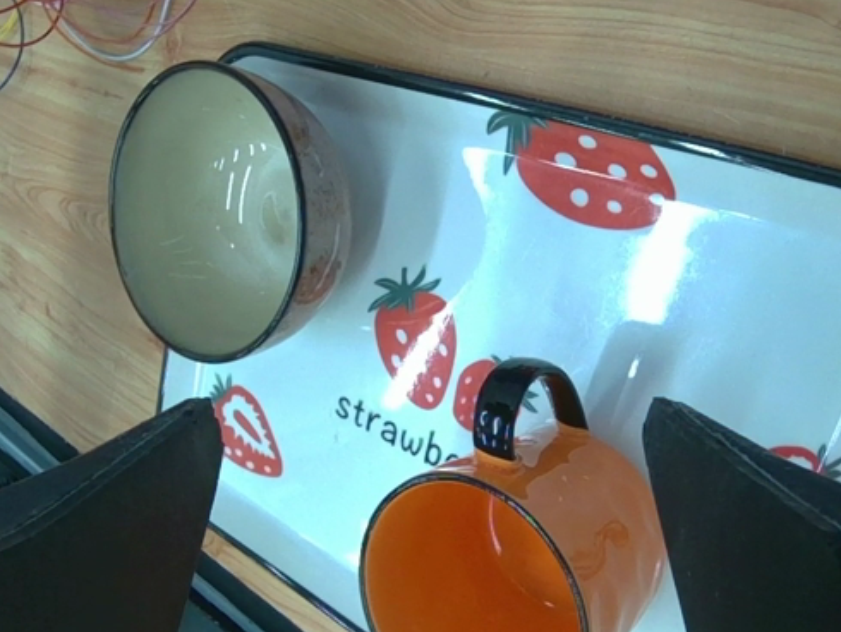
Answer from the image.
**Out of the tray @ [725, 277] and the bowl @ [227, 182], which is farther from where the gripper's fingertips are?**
the bowl

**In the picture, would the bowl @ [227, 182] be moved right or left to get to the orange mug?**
right

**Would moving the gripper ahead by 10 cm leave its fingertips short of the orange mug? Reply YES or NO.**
NO

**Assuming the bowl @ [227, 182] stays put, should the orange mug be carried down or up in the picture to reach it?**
up

